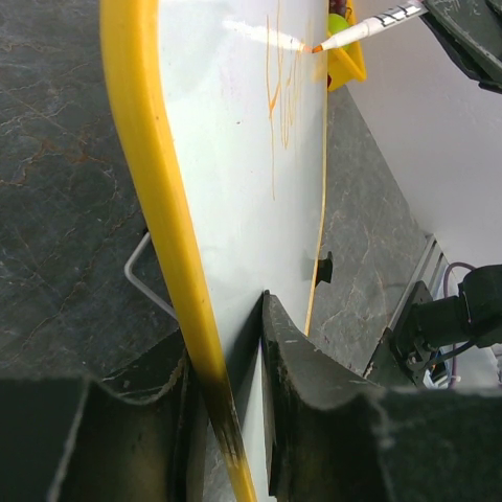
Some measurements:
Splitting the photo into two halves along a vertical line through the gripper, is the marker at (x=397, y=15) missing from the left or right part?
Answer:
left
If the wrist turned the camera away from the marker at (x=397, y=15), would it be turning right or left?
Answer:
left
